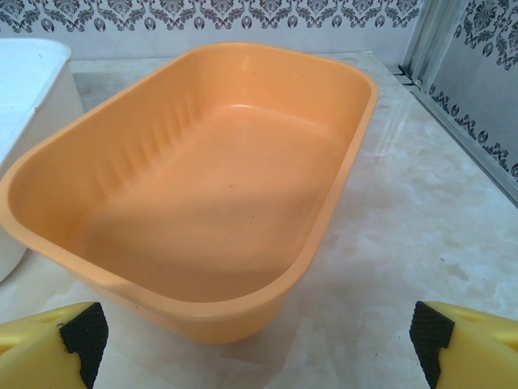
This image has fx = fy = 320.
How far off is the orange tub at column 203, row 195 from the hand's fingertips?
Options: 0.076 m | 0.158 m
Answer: 0.158 m
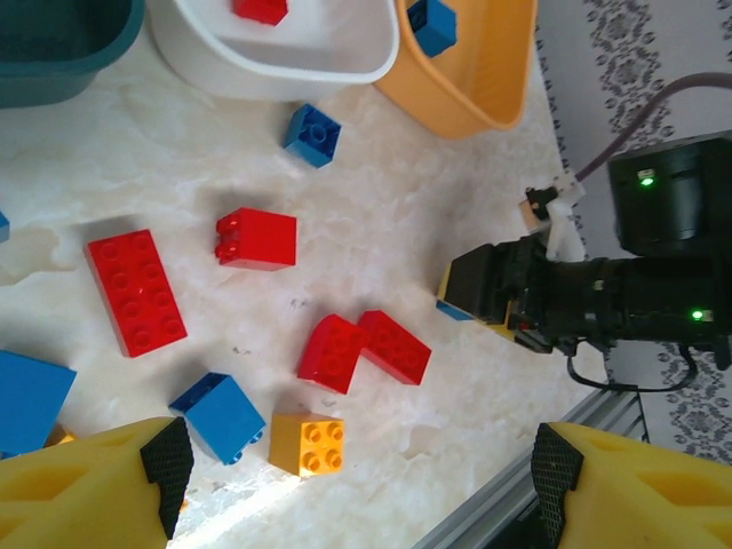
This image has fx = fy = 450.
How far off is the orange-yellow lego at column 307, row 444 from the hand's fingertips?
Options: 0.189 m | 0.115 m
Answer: 0.189 m
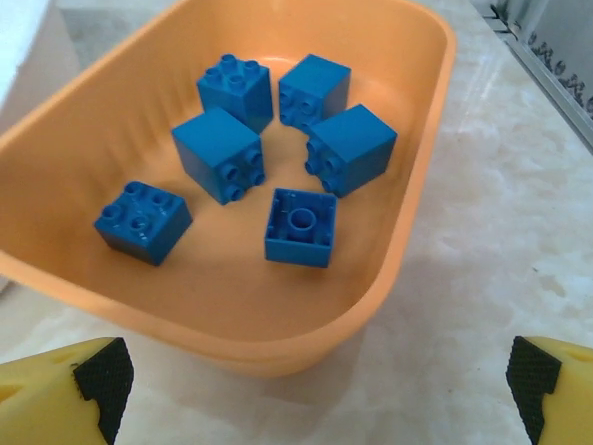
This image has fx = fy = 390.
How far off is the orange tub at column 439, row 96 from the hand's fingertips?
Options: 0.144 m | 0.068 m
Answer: 0.144 m
